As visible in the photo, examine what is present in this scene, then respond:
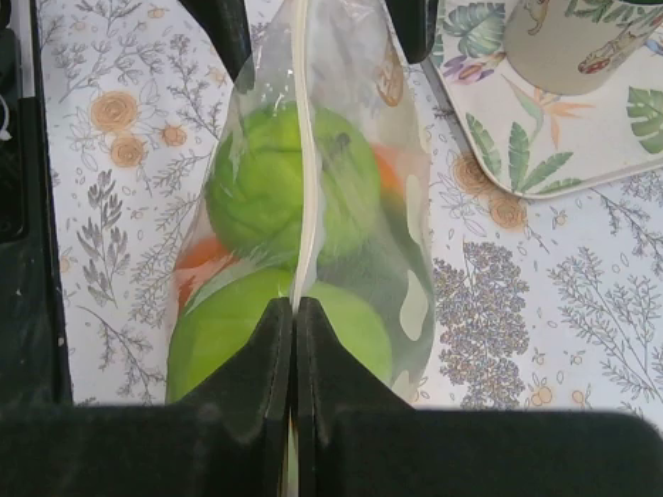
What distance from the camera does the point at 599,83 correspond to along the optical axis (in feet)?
1.573

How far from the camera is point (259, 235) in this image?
7.27 inches

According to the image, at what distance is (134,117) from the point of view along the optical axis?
451 millimetres

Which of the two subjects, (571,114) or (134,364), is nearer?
(134,364)

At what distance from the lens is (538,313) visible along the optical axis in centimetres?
42.6

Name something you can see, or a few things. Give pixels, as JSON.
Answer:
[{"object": "zip strip", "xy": [308, 176]}]

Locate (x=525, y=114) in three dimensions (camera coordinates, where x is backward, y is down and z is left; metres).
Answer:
(-0.478, -0.114, -0.164)

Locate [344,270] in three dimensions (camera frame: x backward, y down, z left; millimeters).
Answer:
(-163, 6, -4)

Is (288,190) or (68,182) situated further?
(68,182)

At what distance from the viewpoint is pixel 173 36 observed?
48.1cm

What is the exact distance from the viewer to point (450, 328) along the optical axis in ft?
1.365

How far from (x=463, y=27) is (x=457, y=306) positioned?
255mm

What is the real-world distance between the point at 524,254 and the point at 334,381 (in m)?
0.382

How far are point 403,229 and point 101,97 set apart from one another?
0.352 meters

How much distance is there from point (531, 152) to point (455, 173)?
0.068m

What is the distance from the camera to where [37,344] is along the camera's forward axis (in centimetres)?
38.6

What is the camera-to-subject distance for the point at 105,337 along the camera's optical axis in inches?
15.36

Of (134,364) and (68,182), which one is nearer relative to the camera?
(134,364)
